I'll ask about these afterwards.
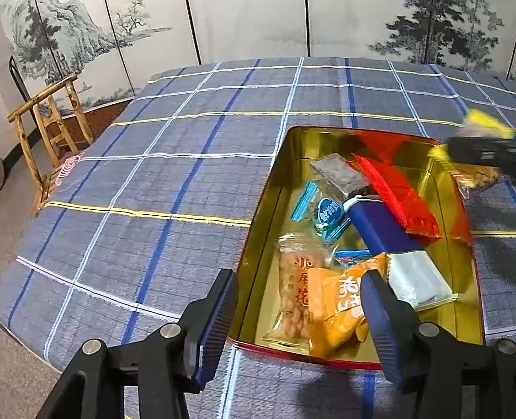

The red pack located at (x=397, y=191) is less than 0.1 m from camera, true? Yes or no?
No.
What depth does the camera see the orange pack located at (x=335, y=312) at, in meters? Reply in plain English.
Its depth is about 0.173 m.
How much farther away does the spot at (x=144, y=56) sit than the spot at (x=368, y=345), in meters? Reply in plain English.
Roughly 1.010 m.
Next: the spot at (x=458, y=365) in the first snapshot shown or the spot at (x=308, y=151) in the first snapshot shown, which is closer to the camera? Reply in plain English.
The spot at (x=458, y=365) in the first snapshot shown is the nearer one.
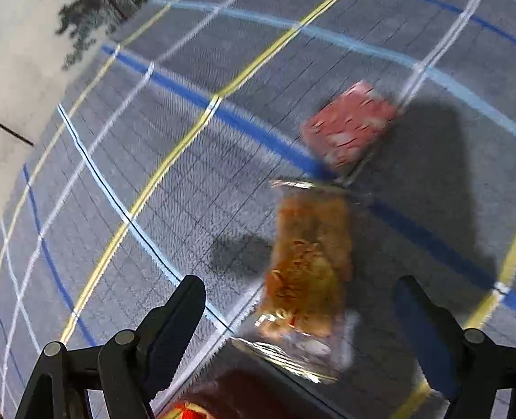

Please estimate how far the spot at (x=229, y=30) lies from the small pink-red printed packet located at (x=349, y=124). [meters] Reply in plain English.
About 0.171 m apart.
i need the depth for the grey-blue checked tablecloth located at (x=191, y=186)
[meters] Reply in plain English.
About 0.185 m from the camera.
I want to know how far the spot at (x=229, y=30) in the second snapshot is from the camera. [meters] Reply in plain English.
0.224 m, roughly.
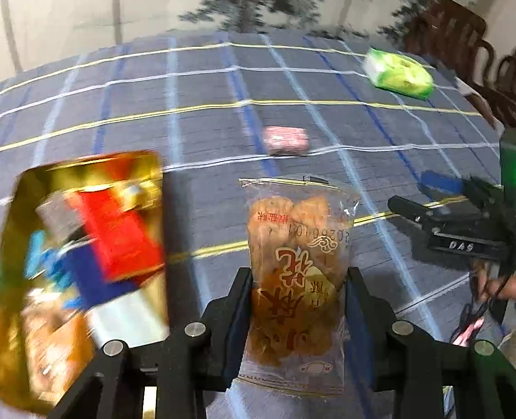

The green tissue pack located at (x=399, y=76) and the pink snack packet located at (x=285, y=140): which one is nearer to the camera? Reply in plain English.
I'd say the pink snack packet.
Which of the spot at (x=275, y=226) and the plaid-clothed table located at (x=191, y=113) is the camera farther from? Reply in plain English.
Probably the plaid-clothed table located at (x=191, y=113).
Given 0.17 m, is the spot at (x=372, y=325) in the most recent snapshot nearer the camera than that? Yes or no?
Yes.
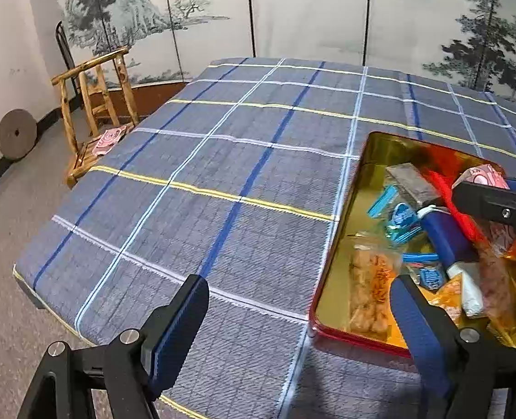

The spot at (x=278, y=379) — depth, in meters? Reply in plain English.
I'd say 0.181 m.
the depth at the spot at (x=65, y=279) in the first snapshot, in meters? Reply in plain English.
The depth is 0.273 m.
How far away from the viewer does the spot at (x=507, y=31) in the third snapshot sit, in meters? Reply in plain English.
The spot at (x=507, y=31) in the third snapshot sits about 1.293 m away.
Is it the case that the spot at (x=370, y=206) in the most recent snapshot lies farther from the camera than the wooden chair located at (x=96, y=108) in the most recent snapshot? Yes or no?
No.
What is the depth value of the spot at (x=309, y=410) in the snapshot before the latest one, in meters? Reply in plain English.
Depth: 0.186 m.
